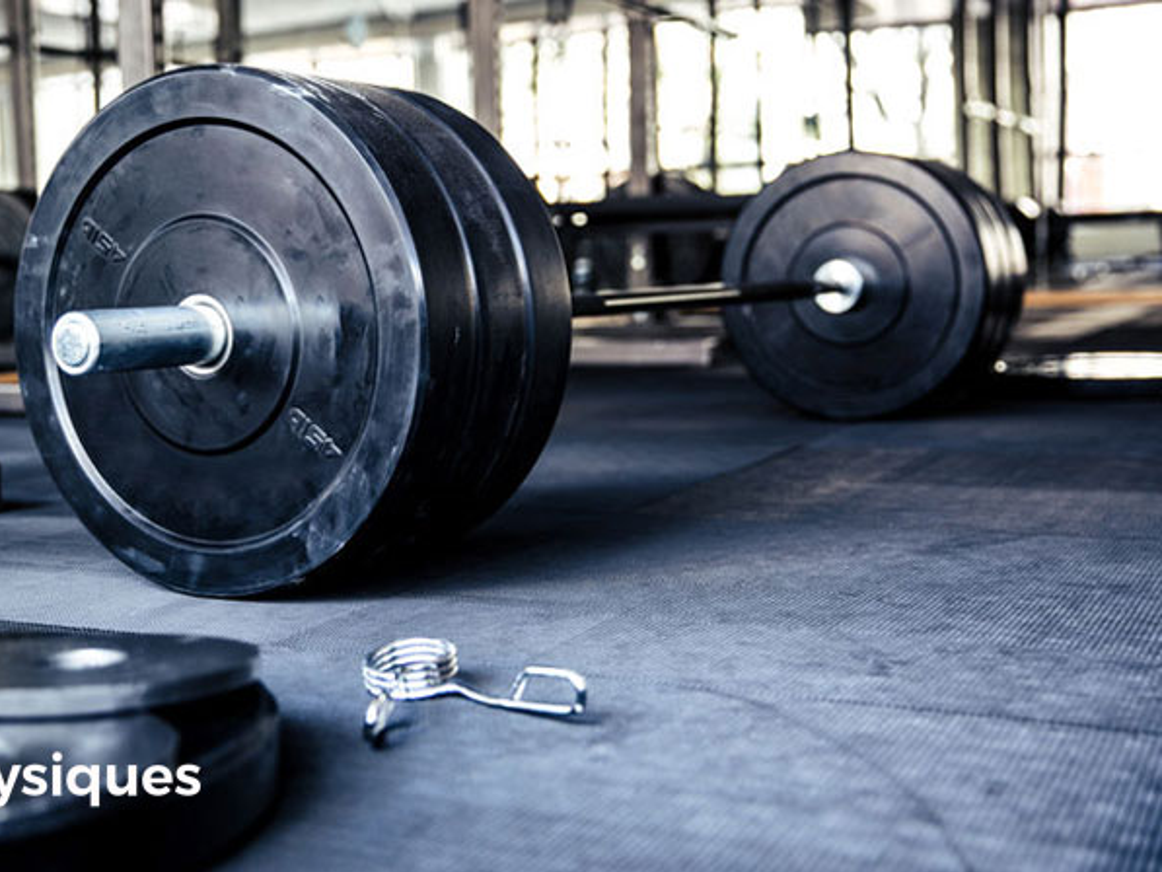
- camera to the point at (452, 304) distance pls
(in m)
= 2.078
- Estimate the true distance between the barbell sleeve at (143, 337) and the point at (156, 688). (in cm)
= 52.1
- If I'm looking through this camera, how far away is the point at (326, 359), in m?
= 2.103
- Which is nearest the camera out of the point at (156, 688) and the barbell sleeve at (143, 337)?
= point at (156, 688)
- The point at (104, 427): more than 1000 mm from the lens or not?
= Yes
